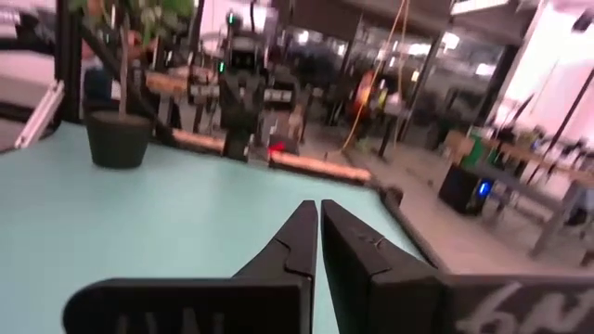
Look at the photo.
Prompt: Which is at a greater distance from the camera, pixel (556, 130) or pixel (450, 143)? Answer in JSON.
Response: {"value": "pixel (450, 143)"}

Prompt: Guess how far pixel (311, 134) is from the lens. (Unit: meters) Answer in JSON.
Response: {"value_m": 4.66}

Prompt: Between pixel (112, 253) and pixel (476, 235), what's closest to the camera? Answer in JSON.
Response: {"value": "pixel (112, 253)"}

